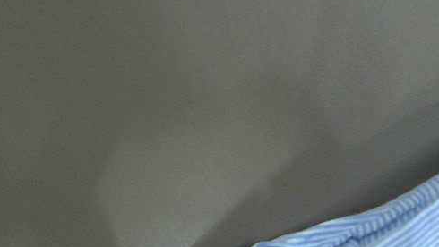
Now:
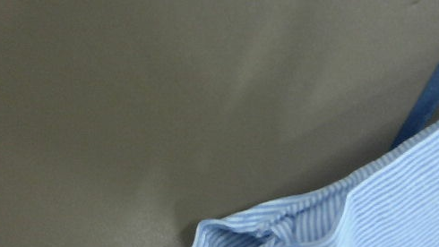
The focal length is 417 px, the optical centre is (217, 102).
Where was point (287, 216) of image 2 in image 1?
moved
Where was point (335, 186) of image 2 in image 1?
moved
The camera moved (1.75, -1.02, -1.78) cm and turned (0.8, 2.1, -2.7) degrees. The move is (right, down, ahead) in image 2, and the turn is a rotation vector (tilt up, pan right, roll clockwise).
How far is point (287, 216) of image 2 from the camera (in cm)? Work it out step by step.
Same point in image 1: it moved, so can't triangulate
Estimated depth ≈ 17.5 cm
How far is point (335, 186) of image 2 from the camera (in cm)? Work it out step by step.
Same point in image 1: it moved, so can't triangulate
Estimated depth ≈ 17.4 cm
